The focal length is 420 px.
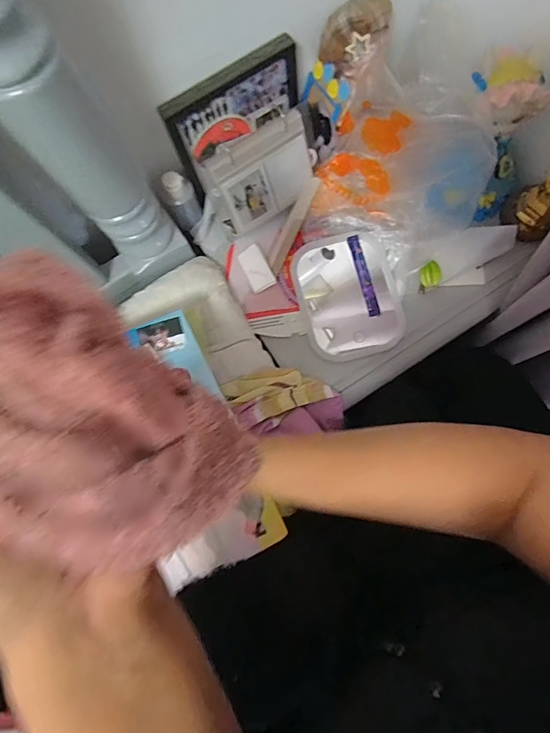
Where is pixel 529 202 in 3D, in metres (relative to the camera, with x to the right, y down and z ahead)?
(0.352, -0.227, 0.569)

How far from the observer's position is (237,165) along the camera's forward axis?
0.54 meters

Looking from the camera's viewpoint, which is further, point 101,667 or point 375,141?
point 375,141

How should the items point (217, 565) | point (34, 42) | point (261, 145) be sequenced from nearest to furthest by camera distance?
point (34, 42) → point (217, 565) → point (261, 145)

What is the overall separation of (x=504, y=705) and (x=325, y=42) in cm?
70.7

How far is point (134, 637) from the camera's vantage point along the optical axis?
0.553 ft

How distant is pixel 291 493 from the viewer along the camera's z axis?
1.034 ft

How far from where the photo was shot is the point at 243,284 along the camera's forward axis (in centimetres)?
62.4

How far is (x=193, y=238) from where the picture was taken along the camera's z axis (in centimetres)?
63.4

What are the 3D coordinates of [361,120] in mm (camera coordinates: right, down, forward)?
(119, -337, 566)

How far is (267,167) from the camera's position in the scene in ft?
1.87

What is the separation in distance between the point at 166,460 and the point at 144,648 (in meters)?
0.09

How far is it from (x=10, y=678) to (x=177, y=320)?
384 millimetres

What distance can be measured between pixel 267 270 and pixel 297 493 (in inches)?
14.73

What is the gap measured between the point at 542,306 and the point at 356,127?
364mm

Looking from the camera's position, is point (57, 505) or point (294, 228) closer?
point (57, 505)

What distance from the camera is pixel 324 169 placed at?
60.7 centimetres

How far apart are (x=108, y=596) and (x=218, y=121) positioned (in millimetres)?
543

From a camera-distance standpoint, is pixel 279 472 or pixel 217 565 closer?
pixel 279 472

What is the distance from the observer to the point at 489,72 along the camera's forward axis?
0.46m

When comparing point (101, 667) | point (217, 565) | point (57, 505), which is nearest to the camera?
point (57, 505)

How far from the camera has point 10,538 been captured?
0.13m

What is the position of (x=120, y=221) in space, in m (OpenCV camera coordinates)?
(-0.184, -0.173, 0.500)
